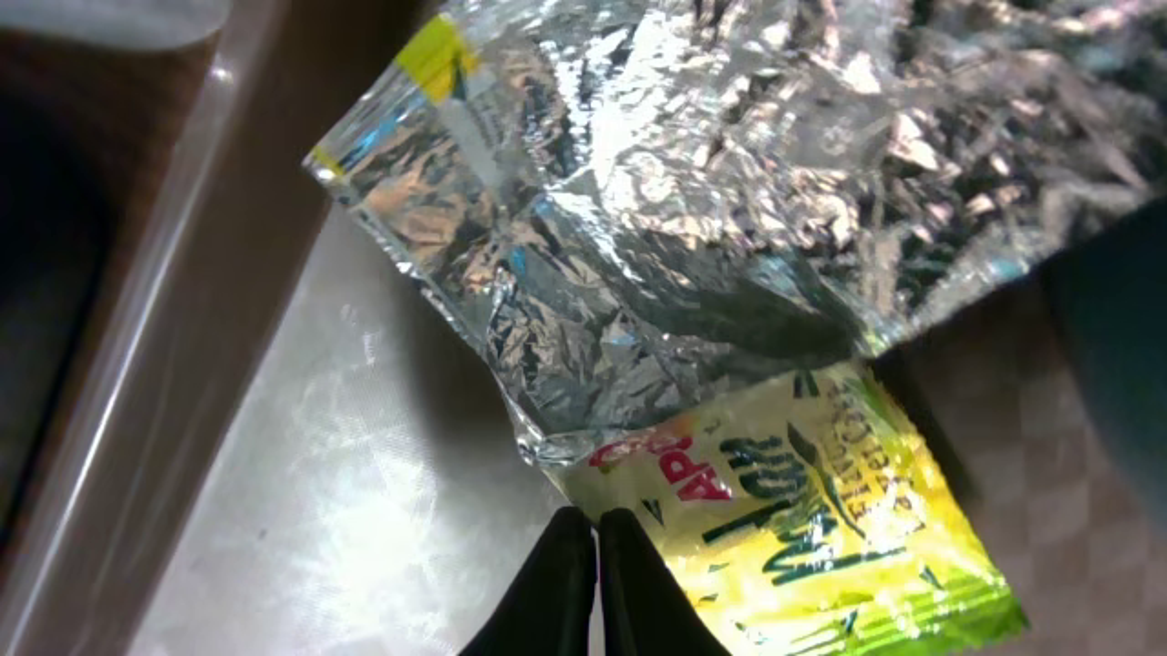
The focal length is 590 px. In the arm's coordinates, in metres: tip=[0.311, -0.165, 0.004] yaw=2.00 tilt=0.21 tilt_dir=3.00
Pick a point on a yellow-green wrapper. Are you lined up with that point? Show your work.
Yellow-green wrapper: at (784, 489)
Spot straight below the gripper: (576, 505)
Error right in the image ≈ 0.030 m
Error up in the image ≈ 0.011 m
Image right, in the arm's axes = (cos(yaw), sin(yaw)) = (cos(2.00), sin(2.00)) = (-0.416, 0.909)
Image up, in the arm's axes = (-sin(yaw), cos(yaw)) = (-0.909, -0.416)
Move = error right × image right + error up × image up = 0.030 × (-0.416, 0.909) + 0.011 × (-0.909, -0.416) = (-0.022, 0.023) m
Goal = tip + move = (0.311, -0.165) + (-0.022, 0.023) = (0.289, -0.142) m
Length of the move = √((-0.022)² + 0.023²) = 0.032 m
Lined up (within 0.02 m)? 0.032 ≥ 0.02, so no
